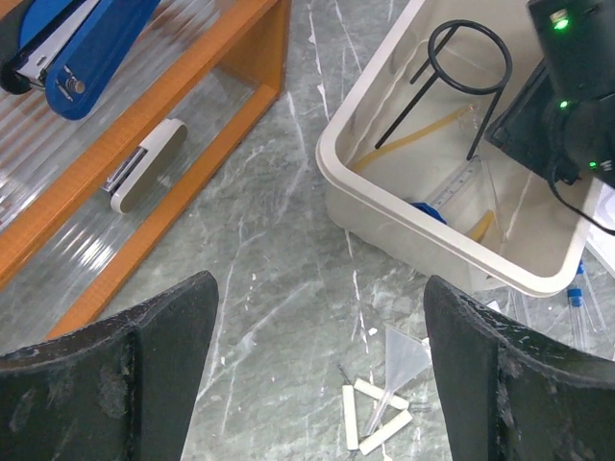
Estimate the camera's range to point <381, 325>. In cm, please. 41.0cm
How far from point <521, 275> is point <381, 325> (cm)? 16.0cm
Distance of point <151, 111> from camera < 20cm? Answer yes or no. No
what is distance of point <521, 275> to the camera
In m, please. 0.285m
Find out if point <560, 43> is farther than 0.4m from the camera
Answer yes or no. No
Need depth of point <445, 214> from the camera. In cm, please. 45.0cm
